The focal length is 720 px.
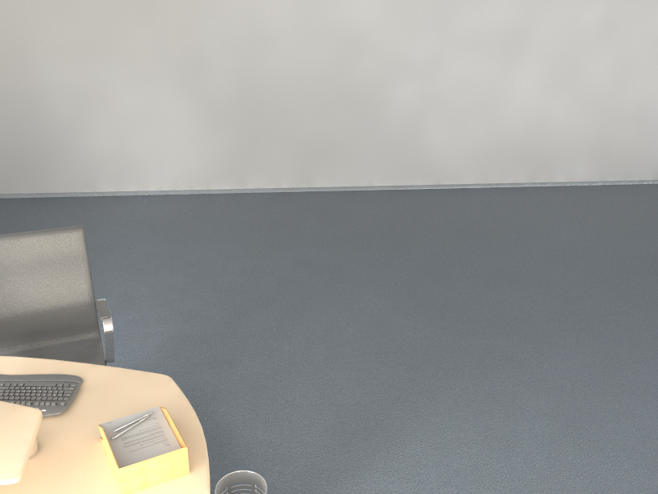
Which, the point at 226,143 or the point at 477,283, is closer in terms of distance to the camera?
the point at 477,283

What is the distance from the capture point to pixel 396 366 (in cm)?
425

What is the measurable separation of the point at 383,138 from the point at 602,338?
2943 millimetres

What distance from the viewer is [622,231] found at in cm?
613

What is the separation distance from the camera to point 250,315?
476 centimetres

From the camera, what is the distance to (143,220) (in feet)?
20.0

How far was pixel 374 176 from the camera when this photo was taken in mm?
6836

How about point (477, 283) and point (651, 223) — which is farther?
point (651, 223)

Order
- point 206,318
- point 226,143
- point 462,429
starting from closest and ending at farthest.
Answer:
point 462,429, point 206,318, point 226,143

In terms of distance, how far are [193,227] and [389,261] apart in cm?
169

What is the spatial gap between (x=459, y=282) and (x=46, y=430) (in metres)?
3.30

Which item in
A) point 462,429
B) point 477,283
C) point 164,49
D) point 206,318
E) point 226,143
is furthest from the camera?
point 226,143

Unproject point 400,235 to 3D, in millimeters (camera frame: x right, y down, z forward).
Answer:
(596, -97, 5946)

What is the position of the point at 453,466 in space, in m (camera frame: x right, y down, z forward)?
(0.62, 1.09, 3.50)

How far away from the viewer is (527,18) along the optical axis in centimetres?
636

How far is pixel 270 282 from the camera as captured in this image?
5161mm

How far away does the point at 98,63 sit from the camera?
6.09 metres

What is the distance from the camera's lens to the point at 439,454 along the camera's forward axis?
3.57 m

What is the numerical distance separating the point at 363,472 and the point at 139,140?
4.03 meters

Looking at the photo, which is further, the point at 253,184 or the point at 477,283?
the point at 253,184

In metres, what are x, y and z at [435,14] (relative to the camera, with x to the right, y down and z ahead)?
(0.93, -2.02, 6.25)

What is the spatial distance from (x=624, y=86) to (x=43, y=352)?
18.7 ft

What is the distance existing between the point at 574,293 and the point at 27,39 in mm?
4745
